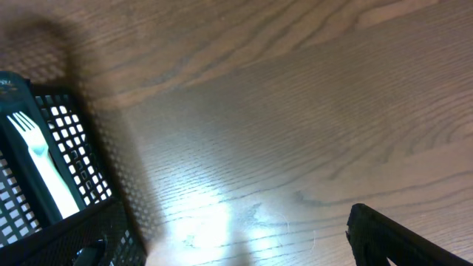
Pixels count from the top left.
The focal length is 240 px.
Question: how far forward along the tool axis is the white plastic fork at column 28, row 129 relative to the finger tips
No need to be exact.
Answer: ~19 centimeters

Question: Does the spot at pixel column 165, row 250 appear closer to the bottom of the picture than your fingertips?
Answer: yes

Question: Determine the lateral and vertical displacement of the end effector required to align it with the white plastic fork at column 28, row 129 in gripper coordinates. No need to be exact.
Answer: left 25 centimeters / down 4 centimeters

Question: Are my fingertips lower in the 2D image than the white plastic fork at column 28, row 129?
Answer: yes

